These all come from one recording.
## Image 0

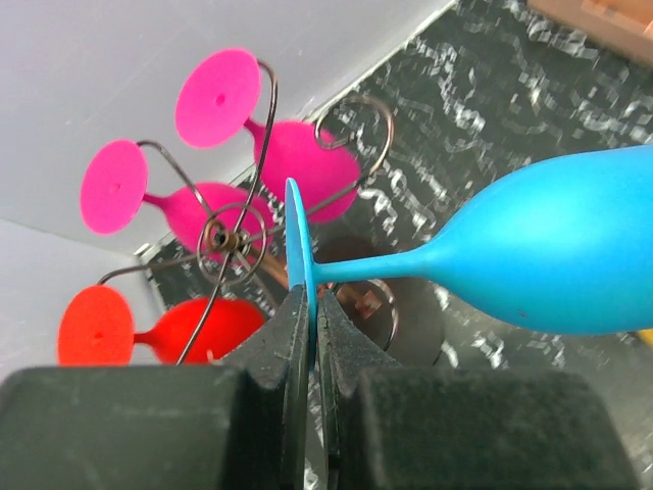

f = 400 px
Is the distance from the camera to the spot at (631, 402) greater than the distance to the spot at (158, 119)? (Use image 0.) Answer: nope
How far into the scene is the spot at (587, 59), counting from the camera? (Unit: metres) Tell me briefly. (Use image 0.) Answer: I'd estimate 0.518 m.
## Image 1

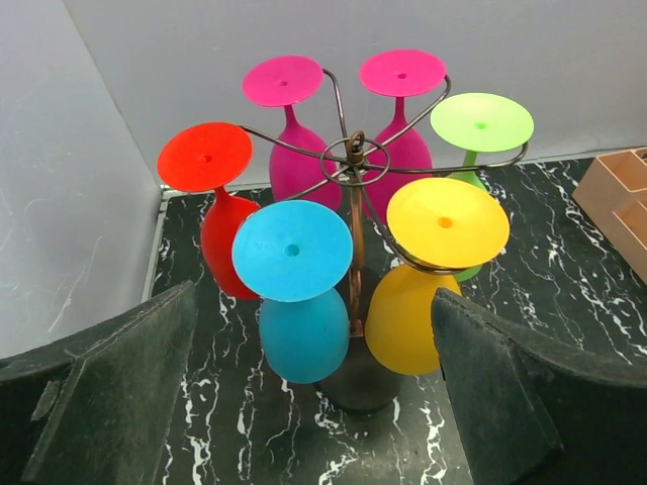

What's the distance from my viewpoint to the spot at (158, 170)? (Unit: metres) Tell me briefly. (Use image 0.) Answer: Roughly 0.632 m.
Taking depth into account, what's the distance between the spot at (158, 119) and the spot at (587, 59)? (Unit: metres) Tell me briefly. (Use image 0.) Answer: About 0.586 m, straight-line.
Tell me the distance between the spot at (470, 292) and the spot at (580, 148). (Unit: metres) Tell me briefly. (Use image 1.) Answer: Best guess: 0.443 m.
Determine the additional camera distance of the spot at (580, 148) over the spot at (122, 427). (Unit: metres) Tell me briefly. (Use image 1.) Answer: My estimate is 0.695 m.
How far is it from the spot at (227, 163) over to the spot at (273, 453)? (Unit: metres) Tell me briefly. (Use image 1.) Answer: Close to 0.363 m.
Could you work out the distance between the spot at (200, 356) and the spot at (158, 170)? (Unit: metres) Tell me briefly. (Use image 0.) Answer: ~0.391 m
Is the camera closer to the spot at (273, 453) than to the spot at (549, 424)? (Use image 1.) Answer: nope
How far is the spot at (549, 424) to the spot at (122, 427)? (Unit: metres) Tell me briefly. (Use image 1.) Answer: Close to 0.092 m.
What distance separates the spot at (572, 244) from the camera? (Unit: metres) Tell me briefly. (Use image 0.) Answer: 0.139 m from the camera.
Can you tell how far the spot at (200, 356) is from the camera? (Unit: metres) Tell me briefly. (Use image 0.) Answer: 0.344 m from the camera.
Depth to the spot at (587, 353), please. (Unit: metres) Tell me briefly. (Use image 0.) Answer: The camera is 0.437 m from the spot at (587, 353).
